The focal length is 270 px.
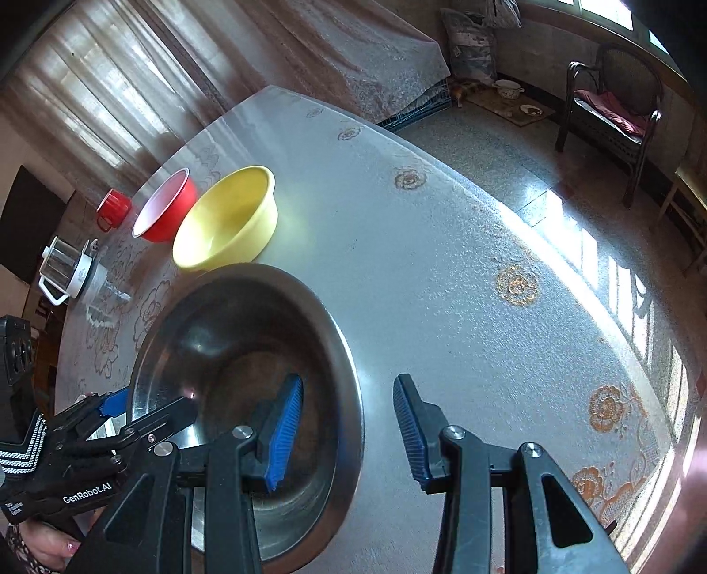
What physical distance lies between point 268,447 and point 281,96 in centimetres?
62.5

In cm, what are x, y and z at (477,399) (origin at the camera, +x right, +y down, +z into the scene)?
(6.9, 4.8, 12.6)

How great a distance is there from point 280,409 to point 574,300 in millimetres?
169

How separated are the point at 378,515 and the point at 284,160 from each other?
346mm

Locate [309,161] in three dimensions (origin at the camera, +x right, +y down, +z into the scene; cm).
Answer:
(-4.0, -16.0, 26.3)

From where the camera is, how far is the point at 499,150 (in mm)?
1184

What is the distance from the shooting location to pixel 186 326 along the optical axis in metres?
0.166

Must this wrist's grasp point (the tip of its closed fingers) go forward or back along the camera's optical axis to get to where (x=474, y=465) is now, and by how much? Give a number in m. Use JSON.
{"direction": "back", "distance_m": 0.070}

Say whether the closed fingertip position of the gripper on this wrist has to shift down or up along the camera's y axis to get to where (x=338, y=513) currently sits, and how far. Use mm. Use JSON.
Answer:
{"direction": "down", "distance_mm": 42}

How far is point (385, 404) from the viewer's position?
143 mm

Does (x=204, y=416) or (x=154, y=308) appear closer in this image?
(x=204, y=416)

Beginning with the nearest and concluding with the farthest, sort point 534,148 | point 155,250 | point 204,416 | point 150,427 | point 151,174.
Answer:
point 150,427 → point 204,416 → point 155,250 → point 534,148 → point 151,174

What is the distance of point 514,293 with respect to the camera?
139 mm

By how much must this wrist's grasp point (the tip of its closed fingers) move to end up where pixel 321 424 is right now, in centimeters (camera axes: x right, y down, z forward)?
(-1.5, 3.0, 1.4)

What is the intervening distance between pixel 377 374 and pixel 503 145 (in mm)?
1700

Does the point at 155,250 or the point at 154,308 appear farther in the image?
the point at 155,250

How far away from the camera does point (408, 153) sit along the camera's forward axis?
0.215 m

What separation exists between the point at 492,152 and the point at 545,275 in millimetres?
1540

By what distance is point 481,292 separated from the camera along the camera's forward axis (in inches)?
5.78

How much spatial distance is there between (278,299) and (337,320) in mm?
46

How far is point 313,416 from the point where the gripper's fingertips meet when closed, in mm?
39

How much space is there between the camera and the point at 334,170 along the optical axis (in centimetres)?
24.0

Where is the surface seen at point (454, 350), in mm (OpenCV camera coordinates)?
(60, 23, 140)

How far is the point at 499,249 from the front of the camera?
0.153m

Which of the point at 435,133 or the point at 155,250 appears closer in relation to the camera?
the point at 155,250

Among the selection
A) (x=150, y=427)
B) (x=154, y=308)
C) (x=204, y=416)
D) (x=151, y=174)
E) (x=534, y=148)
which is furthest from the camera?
(x=151, y=174)

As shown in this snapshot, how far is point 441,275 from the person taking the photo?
161 millimetres
